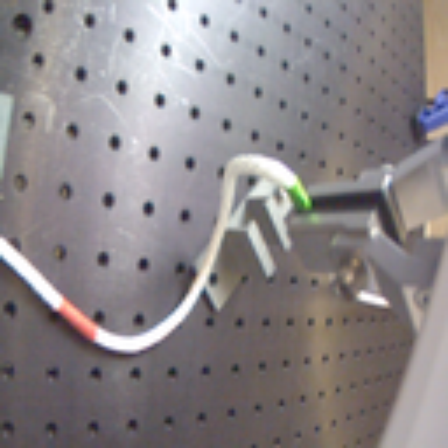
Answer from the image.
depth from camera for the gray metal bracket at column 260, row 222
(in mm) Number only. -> 242
